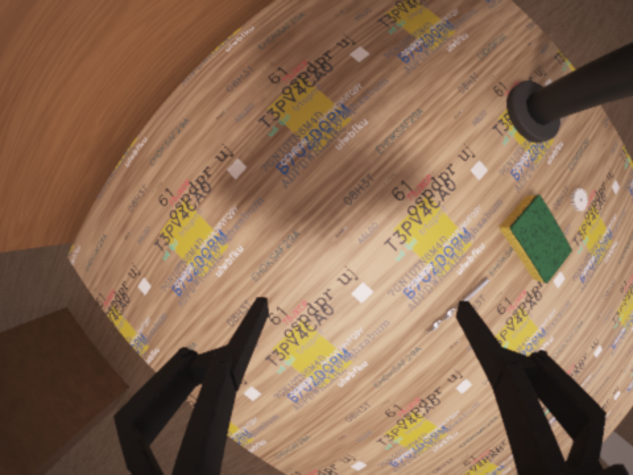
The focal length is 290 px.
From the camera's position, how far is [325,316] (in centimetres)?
34.1

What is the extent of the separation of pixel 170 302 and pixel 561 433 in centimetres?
74.5

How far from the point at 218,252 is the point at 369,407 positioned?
28.8cm

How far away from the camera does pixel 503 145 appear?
1.010 feet

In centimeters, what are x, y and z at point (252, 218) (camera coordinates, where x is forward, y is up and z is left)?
(33.8, 2.3, 7.6)

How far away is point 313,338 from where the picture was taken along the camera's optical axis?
0.344 m

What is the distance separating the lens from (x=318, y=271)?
33.7cm

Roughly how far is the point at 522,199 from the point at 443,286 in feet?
0.523

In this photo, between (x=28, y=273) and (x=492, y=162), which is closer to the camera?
(x=492, y=162)

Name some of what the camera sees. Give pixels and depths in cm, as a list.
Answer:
- sponge (536,238): 28.2 cm
- gear (579,199): 29.3 cm

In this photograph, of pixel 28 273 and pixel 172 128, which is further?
pixel 28 273

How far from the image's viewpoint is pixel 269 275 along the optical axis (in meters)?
0.342

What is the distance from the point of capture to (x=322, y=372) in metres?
0.347

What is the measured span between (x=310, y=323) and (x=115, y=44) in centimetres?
41.6

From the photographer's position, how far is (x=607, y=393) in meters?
0.315

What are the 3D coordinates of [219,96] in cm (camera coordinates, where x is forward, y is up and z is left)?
(33.1, 18.0, 12.9)

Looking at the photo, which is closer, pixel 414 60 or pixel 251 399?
pixel 414 60

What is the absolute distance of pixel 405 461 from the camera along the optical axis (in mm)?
351
